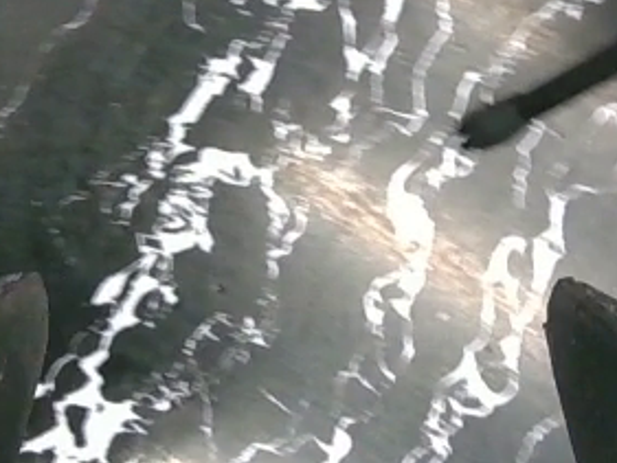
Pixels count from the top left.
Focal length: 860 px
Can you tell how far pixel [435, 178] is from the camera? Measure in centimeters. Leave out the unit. 36.7
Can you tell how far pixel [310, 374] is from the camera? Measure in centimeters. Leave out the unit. 35.8
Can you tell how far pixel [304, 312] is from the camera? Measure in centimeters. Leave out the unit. 35.8
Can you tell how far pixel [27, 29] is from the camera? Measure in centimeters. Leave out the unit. 34.5
